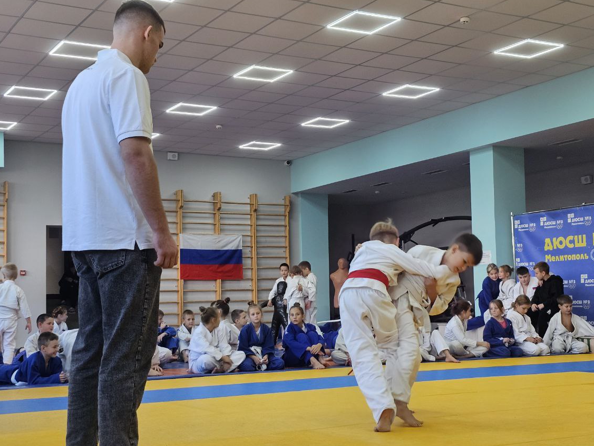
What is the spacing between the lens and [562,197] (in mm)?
13916

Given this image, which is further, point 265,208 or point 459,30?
point 265,208

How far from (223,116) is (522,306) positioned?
5.56 meters

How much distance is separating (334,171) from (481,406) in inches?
410

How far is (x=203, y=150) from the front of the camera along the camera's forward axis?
14286 mm

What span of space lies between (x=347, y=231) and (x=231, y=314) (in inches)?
390

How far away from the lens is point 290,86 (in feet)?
33.1

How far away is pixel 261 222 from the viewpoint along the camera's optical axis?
597 inches

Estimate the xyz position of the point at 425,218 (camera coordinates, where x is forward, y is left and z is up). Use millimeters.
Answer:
(17351, -3121, 116)

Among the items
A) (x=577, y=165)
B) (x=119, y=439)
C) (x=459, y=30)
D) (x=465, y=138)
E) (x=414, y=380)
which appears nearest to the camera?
(x=119, y=439)

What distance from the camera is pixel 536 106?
1018 centimetres

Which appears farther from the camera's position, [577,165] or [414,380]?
[577,165]

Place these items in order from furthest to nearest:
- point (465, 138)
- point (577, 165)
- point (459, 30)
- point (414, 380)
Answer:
point (577, 165), point (465, 138), point (459, 30), point (414, 380)

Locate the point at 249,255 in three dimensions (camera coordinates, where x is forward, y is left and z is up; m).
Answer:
(14.85, 0.98, -0.68)

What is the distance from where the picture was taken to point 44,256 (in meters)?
12.9

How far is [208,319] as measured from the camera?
719 centimetres

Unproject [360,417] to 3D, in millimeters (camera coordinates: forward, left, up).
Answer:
(3848, -342, -1050)

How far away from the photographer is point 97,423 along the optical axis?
2176 mm

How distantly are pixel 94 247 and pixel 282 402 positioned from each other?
2.84 meters

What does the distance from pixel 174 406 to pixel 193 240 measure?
9702 millimetres

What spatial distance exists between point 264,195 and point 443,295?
11715mm

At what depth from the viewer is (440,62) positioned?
30.0 ft

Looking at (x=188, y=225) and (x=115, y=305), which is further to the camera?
(x=188, y=225)
